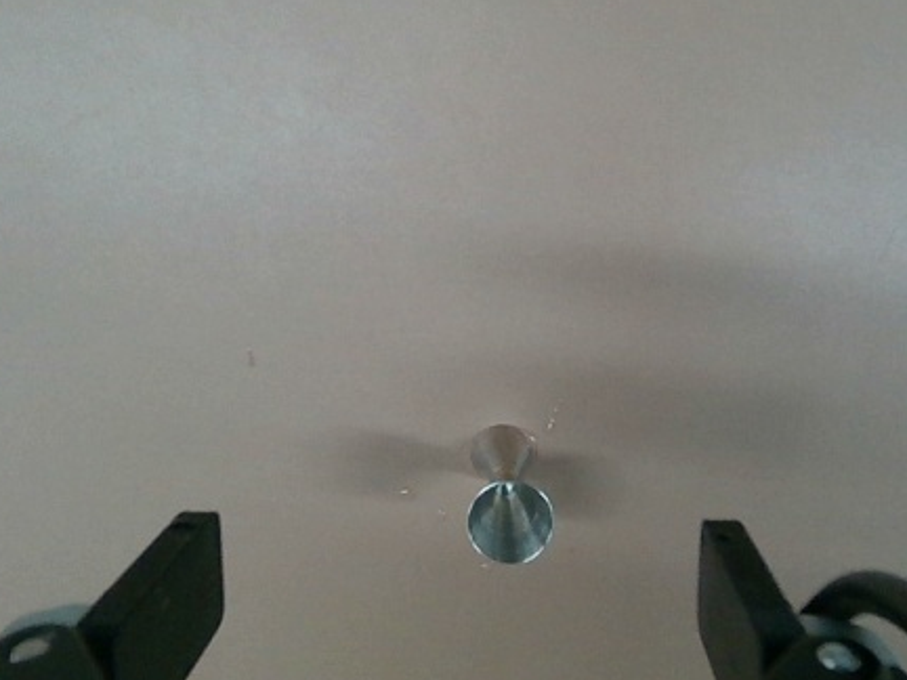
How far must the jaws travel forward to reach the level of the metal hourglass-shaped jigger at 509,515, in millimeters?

about 292 millimeters

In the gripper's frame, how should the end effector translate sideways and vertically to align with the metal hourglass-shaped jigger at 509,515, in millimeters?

right 8 millimeters / down 114 millimeters

